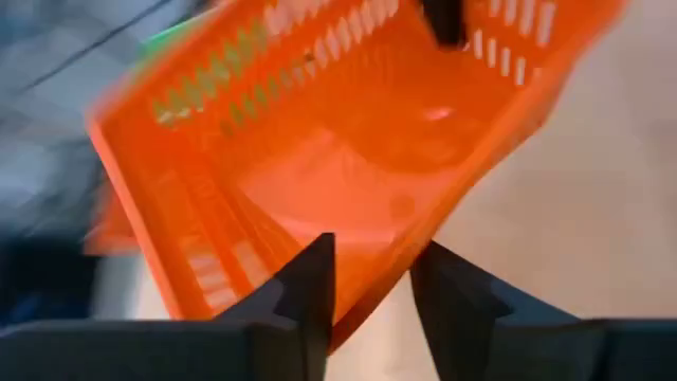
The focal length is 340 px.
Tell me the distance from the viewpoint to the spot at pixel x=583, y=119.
9.1 inches

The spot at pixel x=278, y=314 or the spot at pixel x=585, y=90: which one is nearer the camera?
the spot at pixel x=278, y=314

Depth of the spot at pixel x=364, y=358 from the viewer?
10.6 inches

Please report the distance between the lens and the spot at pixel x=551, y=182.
9.2 inches

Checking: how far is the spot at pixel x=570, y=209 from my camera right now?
8.8 inches

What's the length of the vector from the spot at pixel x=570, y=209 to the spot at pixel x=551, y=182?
0.8 inches

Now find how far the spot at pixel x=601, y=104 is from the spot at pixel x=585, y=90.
0.6 inches

